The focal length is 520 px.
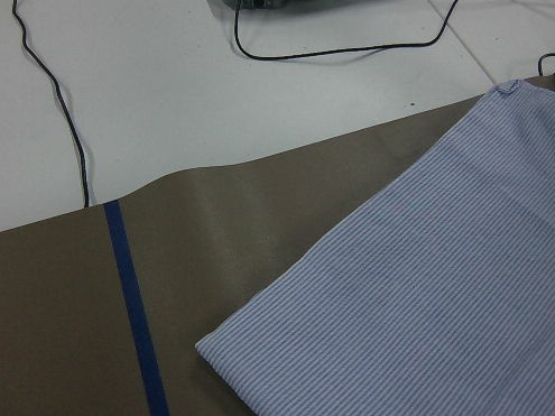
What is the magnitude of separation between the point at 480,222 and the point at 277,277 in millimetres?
143

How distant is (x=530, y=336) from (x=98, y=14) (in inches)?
22.67

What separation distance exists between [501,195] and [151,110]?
13.98 inches

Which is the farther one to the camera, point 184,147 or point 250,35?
point 250,35

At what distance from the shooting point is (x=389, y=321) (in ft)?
1.020

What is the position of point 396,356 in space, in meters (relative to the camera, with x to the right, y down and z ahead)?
(0.069, 0.086, 0.300)

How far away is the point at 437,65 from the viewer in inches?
22.93

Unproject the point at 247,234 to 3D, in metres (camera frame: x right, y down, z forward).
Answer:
(-0.020, 0.018, 0.347)

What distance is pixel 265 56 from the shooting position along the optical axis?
0.590m

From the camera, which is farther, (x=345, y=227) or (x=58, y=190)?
(x=58, y=190)

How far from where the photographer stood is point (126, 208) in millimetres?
357

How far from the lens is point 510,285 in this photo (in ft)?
1.063

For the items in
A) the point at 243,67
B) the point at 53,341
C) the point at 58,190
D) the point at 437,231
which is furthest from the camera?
the point at 243,67

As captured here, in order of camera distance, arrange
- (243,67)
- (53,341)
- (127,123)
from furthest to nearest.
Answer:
1. (243,67)
2. (127,123)
3. (53,341)

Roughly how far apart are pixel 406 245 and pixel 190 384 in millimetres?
160

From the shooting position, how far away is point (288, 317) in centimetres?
31.3

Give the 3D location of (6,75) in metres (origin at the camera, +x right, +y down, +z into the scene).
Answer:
(-0.294, -0.143, 0.575)

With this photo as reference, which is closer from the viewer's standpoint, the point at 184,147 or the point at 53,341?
the point at 53,341

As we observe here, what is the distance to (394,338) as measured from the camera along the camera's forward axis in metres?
0.305

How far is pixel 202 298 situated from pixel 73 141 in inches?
11.17

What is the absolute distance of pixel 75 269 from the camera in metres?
0.334

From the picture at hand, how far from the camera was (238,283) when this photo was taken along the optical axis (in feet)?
1.077

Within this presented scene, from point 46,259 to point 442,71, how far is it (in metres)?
0.450
